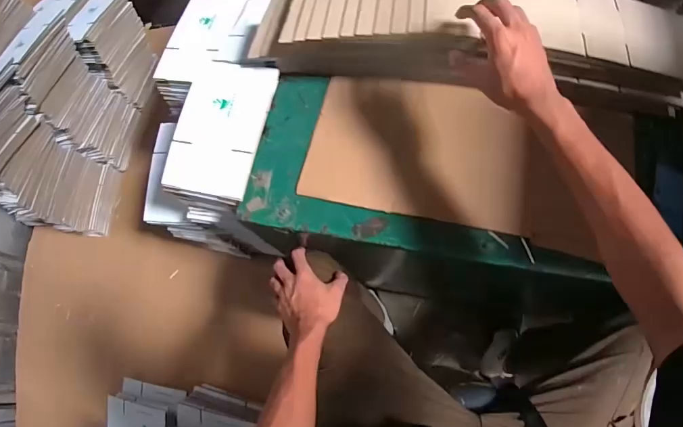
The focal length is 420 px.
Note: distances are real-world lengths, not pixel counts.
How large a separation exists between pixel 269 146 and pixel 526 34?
0.413 metres

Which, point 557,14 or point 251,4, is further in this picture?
point 251,4

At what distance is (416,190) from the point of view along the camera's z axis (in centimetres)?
57.9

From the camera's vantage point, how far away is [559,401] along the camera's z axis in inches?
21.09

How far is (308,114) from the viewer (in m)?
0.651

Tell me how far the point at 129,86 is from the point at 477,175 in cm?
128.7

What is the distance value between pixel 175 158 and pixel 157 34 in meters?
1.162

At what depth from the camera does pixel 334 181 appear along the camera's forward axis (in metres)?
0.596

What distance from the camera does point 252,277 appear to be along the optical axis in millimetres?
1152

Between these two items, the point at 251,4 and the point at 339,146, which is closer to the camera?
the point at 339,146

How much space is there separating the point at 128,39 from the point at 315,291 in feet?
4.252

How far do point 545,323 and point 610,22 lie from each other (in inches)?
33.86

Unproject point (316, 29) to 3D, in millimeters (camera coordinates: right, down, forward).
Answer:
(-43, -259, 548)

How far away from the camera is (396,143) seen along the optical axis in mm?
604

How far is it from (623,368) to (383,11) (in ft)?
2.222

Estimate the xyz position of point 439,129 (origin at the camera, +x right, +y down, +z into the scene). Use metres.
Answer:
(0.143, -0.126, 0.596)

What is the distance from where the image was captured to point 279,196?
60.9cm

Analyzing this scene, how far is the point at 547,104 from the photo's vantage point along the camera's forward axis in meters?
0.363

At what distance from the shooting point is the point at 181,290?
1.144 metres

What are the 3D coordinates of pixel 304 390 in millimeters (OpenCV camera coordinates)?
(-52, 218, 486)
